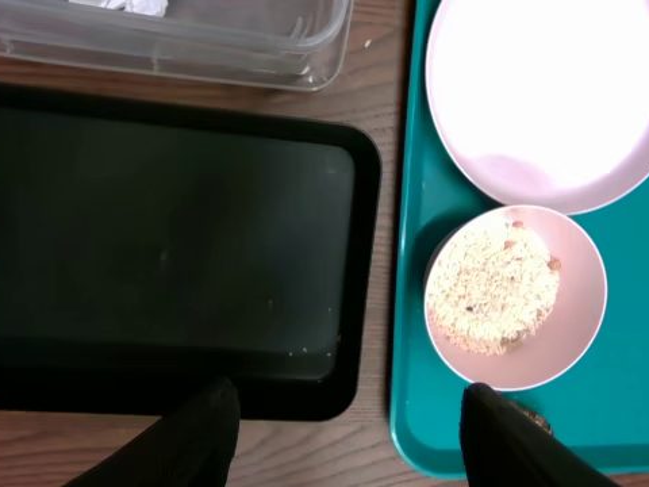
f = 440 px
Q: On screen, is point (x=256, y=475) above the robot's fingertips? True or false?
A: false
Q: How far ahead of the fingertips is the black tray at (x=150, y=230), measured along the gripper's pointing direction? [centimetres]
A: around 19.1 centimetres
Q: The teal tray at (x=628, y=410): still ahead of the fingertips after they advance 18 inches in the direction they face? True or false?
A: false
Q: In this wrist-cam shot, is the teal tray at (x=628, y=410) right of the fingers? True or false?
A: true
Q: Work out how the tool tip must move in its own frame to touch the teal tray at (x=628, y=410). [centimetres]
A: right by 22.3 centimetres, down by 20.2 centimetres and forward by 18.6 centimetres
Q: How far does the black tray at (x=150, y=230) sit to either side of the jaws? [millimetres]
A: left by 131 millimetres
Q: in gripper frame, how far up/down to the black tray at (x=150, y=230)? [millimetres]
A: down by 46 millimetres
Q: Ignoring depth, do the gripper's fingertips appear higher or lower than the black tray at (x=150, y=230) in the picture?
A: lower
